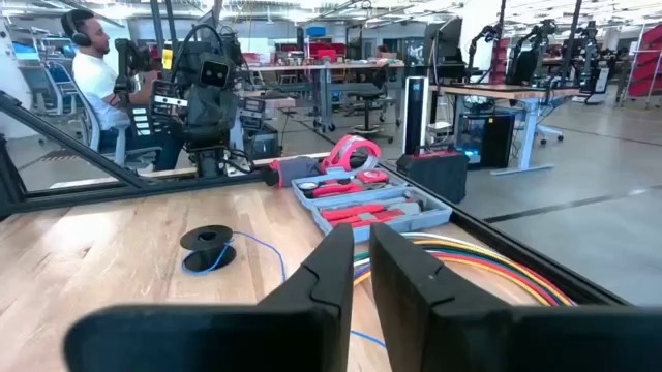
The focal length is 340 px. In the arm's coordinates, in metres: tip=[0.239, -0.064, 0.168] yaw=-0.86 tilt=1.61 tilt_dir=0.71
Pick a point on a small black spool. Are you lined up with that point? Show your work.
Small black spool: at (205, 239)
Going straight down, the gripper lands: below the image
Offset right in the image: about -0.182 m
Offset up in the image: about 0.306 m
Image right, in the arm's axes = (cos(yaw), sin(yaw)) = (cos(-0.86), sin(-0.86)) = (0.652, -0.758)
Image up, in the arm's axes = (-sin(yaw), cos(yaw)) = (0.758, 0.652)
Move = offset right * image right + offset up * image up = -0.182 * (0.652, -0.758) + 0.306 * (0.758, 0.652) = (0.113, 0.337) m
Goal = tip + move = (0.239, -0.064) + (0.113, 0.337) = (0.352, 0.273) m
Distance to move = sqrt(0.113^2 + 0.337^2) = 0.355 m
Lined up (within 0.02 m)? 0.355 >= 0.02, so no
